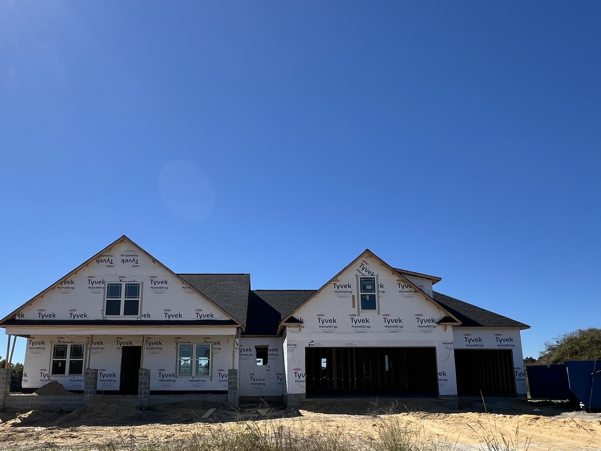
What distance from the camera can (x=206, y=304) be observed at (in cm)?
2105

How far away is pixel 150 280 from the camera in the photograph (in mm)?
21412

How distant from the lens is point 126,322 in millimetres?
20287

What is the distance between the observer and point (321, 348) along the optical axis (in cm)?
2137

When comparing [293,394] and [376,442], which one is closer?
[376,442]

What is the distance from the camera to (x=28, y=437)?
12.2 metres

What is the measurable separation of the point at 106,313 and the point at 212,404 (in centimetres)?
693

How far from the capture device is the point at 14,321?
19.3 m

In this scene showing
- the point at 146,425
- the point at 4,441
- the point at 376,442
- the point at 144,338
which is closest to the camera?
the point at 376,442

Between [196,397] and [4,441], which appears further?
[196,397]

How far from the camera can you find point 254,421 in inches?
533

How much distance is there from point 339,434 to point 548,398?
61.3 ft

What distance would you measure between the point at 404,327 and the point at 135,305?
12.8 meters

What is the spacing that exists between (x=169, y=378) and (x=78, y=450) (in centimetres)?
1158

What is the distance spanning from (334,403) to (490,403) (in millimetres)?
7148

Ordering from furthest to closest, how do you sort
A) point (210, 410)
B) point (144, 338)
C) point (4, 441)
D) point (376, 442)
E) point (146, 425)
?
point (144, 338) → point (210, 410) → point (146, 425) → point (4, 441) → point (376, 442)

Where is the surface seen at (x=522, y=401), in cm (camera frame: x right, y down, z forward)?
(1041, 851, 2120)

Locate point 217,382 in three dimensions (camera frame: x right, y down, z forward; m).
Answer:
(-4.03, 7.66, 20.43)

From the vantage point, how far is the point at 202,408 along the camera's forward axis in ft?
58.6

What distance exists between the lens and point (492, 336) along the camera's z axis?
2245 centimetres

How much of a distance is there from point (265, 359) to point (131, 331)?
7.09 meters

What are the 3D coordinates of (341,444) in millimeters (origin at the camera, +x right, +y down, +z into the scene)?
(679, 3726, 7173)

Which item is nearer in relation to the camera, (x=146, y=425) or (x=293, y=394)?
(x=146, y=425)
